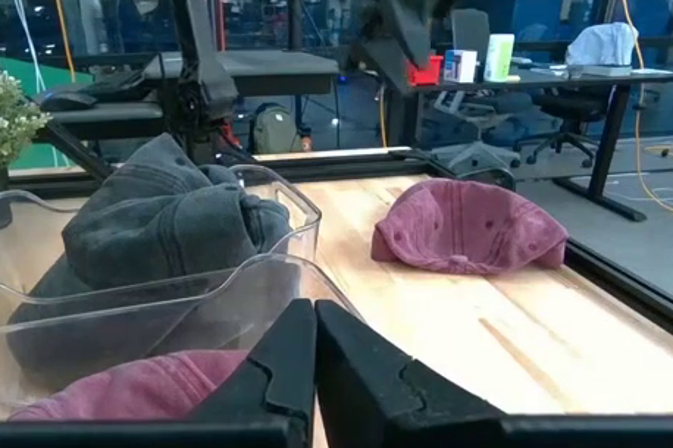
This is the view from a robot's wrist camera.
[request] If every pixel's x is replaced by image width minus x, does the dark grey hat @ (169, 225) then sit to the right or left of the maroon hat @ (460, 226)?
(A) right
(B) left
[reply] A
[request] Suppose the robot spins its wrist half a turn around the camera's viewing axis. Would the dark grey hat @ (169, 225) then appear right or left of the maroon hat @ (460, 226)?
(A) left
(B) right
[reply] B
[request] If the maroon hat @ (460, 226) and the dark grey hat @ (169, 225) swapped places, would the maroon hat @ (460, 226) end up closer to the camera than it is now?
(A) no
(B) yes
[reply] B
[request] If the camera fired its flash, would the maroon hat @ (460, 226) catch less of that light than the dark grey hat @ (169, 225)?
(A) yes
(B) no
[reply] A
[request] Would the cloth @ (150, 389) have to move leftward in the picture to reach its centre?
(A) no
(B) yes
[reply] A
